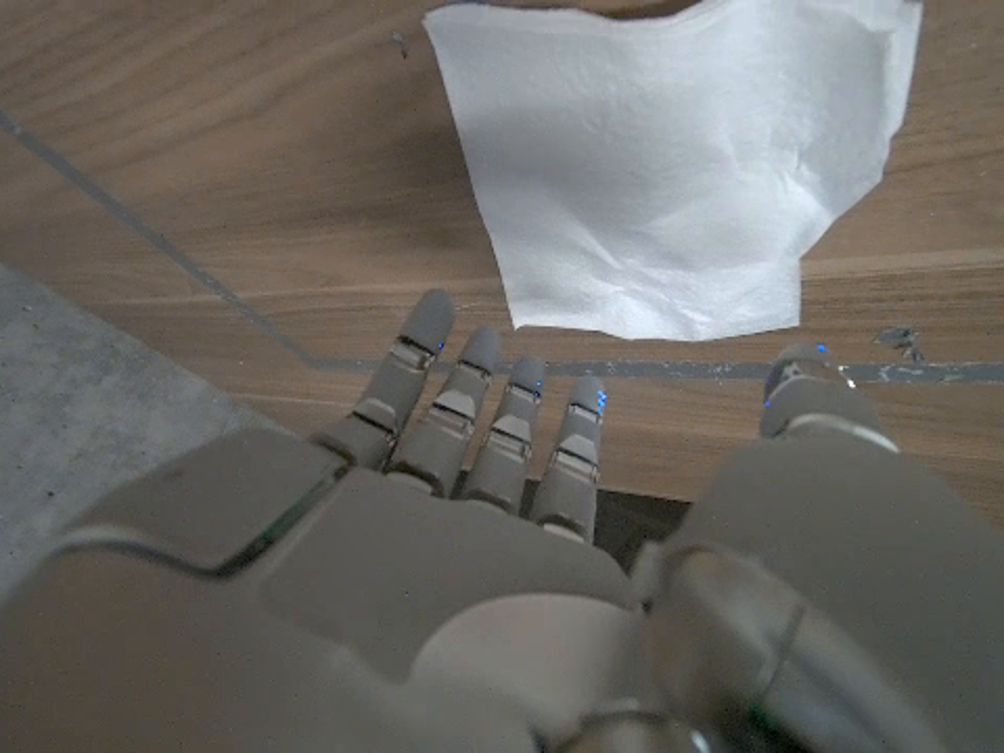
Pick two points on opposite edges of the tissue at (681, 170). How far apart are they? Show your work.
Actual size: about 14.3 cm
Edges: (469, 170), (881, 170)
Size in pixels = 881 - 469 = 412 px
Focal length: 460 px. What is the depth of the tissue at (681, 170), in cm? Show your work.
Distance from the camera = focal length * actual size / size in pixels = 460 * 14.3 / 412 = 16.0 cm
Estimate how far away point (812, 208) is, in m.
0.165
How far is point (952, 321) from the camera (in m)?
0.196
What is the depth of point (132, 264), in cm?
33.3
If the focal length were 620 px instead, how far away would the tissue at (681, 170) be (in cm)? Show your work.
Distance from the camera = focal length * actual size / size in pixels = 620 * 14.3 / 412 = 21.5 cm
